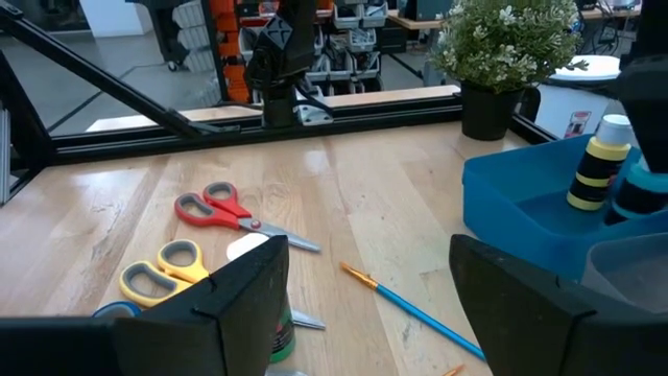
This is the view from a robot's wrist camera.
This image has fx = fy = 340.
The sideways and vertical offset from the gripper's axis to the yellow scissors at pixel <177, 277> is 154 millimetres left and 124 millimetres down.
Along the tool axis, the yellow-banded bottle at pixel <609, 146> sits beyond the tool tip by 225 millimetres.
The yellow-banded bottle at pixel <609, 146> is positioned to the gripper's right.
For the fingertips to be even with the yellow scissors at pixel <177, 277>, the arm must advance 161 millimetres.
